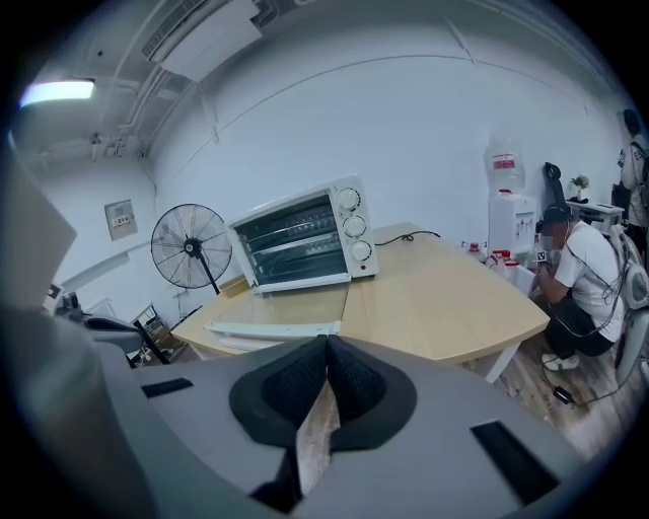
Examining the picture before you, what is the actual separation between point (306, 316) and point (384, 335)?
17.8cm

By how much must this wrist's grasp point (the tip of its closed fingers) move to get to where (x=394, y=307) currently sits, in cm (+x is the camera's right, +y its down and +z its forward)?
(14.6, 4.4, 18.3)

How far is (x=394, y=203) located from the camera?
1.051 metres

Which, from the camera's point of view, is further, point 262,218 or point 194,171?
point 194,171

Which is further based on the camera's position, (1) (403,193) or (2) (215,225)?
(2) (215,225)

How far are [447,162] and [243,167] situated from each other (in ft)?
5.644

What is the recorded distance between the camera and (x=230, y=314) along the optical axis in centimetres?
43.0

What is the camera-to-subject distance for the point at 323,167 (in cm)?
107.2

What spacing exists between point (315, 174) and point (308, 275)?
955 millimetres

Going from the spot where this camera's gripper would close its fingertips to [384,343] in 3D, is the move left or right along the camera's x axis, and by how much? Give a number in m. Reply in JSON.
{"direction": "right", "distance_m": 0.101}

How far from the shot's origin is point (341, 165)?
41.00 inches

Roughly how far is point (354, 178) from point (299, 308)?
33.9cm

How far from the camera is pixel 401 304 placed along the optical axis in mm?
293

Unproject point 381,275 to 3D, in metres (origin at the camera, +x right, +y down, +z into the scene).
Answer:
(0.160, 0.043, 0.428)

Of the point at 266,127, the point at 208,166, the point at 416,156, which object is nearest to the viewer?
the point at 416,156

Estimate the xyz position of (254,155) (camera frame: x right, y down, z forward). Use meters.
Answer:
(-0.655, -0.948, 1.150)

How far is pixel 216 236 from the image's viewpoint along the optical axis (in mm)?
1243

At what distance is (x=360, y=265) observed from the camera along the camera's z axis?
389 mm

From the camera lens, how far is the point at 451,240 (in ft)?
3.407

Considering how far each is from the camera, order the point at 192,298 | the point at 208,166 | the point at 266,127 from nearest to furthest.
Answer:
the point at 266,127 → the point at 208,166 → the point at 192,298

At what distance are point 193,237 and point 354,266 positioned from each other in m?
1.535

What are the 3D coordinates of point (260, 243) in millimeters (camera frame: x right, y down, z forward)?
(-216, -54, 472)

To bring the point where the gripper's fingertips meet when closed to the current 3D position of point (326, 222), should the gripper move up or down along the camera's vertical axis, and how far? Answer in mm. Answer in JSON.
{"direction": "up", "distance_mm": 154}

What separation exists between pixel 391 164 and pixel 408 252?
0.820 metres

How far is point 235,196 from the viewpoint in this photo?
132.7 cm

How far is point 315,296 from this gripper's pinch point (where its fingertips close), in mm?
313
